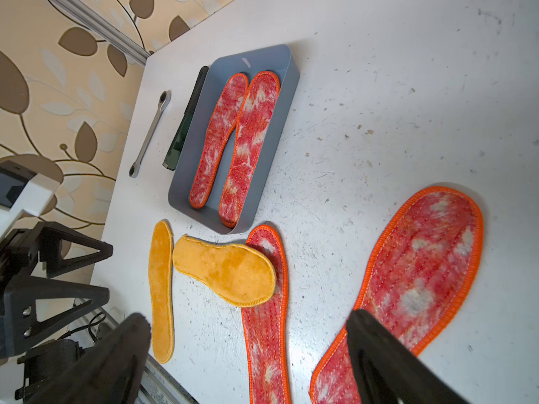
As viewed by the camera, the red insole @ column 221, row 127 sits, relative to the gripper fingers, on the left.
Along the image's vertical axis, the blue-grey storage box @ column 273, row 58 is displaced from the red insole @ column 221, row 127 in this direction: up.
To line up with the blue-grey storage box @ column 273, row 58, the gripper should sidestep right.
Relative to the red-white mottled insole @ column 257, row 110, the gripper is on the left.
